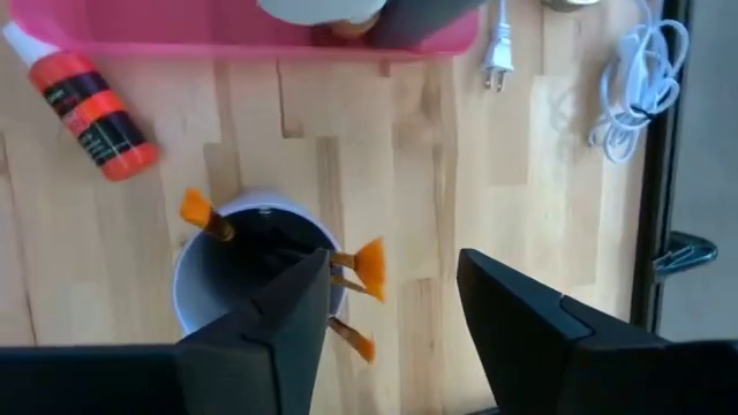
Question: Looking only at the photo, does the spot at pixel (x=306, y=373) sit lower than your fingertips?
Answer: Yes.

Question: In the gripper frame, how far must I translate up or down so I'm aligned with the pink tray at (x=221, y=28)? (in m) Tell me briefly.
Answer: The gripper should go 0.079 m up.

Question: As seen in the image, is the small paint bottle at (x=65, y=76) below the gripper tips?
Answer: No.

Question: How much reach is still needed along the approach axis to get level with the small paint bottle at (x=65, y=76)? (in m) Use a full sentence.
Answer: Along the tool axis, the small paint bottle at (x=65, y=76) sits beyond the tool tip by 0.131 m.

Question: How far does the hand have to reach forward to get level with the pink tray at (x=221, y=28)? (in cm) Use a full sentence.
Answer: Along where the gripper points, the separation between its tips and the pink tray at (x=221, y=28) is 19.2 cm.

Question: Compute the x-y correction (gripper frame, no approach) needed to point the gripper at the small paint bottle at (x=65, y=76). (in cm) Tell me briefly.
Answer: Go 18.6 cm left and 4.9 cm up.

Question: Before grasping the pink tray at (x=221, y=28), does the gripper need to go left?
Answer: yes

